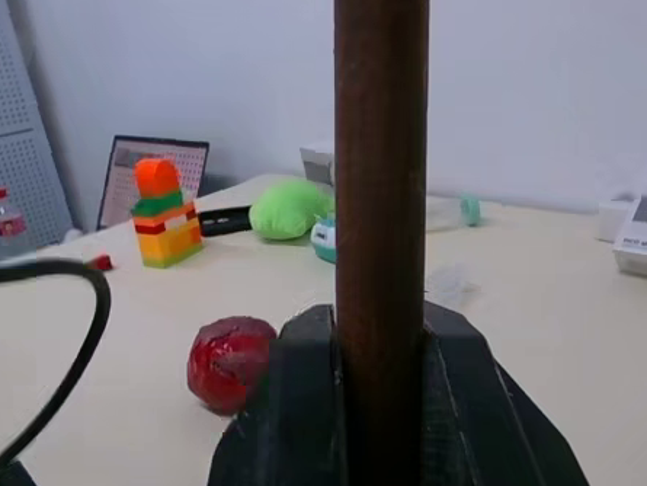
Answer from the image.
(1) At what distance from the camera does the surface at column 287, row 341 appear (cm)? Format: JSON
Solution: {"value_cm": 7.6}
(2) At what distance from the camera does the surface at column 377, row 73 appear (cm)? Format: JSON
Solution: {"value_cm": 7.2}
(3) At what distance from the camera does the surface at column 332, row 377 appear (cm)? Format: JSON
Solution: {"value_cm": 6.9}
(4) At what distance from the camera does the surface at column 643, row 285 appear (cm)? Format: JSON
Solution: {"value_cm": 48.6}
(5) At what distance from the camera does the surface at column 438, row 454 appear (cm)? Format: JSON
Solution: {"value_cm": 6.5}
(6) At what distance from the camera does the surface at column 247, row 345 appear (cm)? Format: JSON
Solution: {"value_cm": 36.3}
